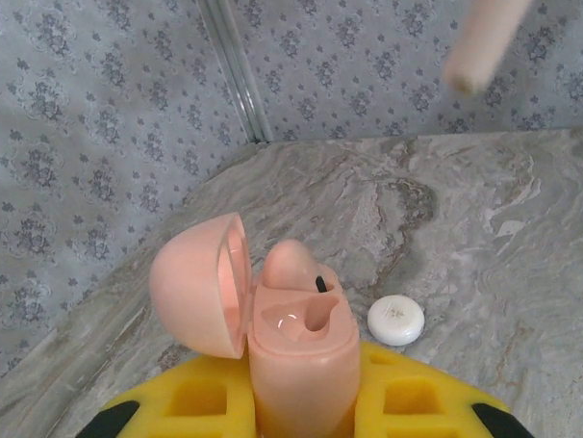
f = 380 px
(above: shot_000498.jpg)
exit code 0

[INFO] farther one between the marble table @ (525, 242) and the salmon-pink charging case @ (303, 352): the marble table
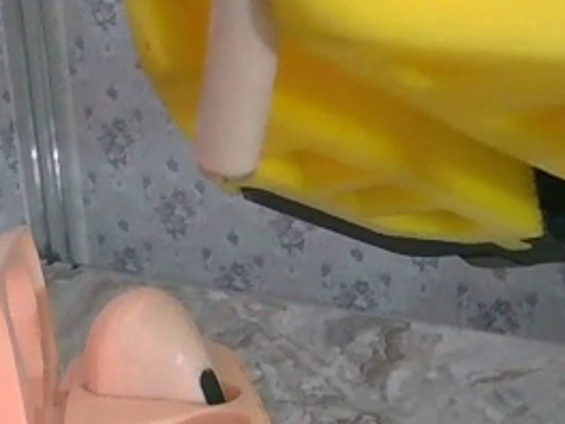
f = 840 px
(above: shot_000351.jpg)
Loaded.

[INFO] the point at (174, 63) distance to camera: 0.07 m
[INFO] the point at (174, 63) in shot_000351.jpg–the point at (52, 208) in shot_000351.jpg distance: 0.77 m
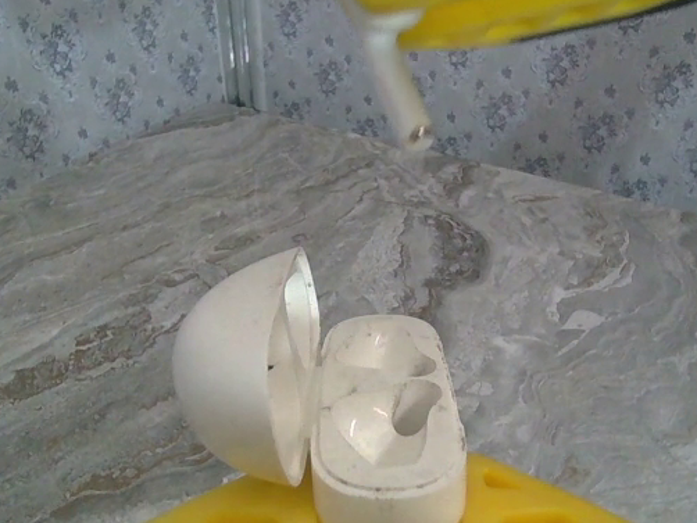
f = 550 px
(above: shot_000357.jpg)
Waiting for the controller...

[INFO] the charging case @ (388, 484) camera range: 0.06 m
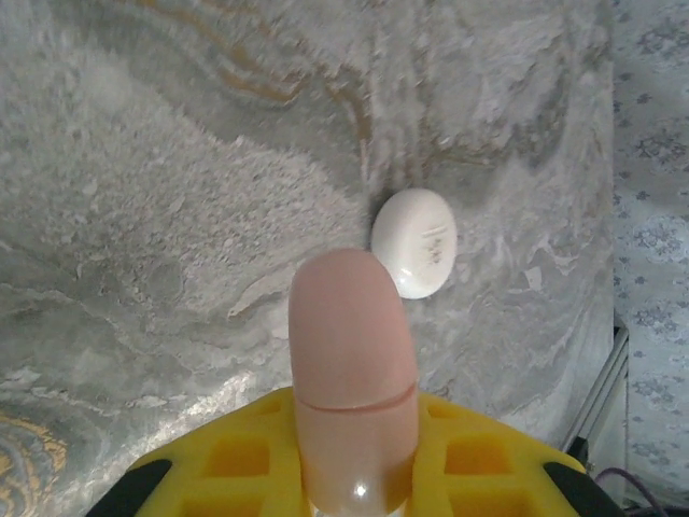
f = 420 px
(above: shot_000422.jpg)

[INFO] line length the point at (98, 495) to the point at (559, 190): 0.36 m
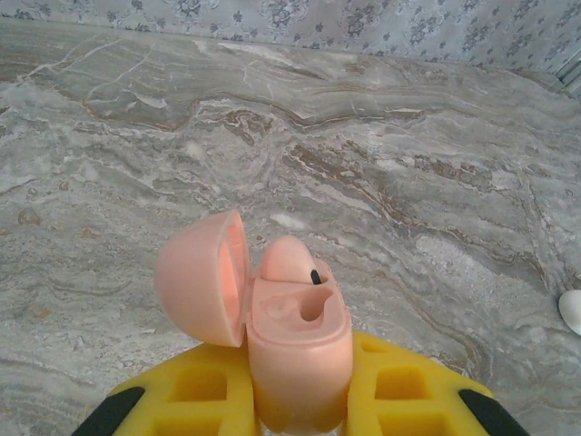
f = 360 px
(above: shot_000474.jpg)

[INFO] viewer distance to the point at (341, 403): 0.06 m
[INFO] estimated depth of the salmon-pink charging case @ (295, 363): 0.06 m
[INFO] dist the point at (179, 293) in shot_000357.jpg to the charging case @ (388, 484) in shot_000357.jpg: 0.36 m
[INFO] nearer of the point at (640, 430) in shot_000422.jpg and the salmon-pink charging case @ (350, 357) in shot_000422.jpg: the salmon-pink charging case @ (350, 357) in shot_000422.jpg
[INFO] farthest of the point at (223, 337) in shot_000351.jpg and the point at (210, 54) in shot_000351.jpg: the point at (223, 337) in shot_000351.jpg
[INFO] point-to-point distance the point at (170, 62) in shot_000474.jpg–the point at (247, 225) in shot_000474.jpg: 0.21 m
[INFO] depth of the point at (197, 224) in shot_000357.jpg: 0.48 m
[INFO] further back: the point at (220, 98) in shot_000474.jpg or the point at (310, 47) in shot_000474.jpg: the point at (310, 47) in shot_000474.jpg
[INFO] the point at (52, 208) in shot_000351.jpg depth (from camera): 0.81 m
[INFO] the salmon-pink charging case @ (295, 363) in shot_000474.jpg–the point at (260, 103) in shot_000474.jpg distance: 0.37 m
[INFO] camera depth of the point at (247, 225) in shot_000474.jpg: 0.31 m
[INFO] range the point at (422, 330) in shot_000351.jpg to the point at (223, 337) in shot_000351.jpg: 0.15 m
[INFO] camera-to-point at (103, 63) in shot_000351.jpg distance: 0.76 m
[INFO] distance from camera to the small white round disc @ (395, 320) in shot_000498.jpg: 0.33 m
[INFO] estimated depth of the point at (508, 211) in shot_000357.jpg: 0.51 m
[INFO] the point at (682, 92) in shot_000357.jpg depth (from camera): 0.55 m
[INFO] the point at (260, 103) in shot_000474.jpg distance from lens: 0.40 m
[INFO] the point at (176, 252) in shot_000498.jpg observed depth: 0.07 m
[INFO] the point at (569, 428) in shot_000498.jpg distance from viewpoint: 0.24 m
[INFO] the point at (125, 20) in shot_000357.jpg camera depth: 0.61 m
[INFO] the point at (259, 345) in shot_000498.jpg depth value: 0.06 m
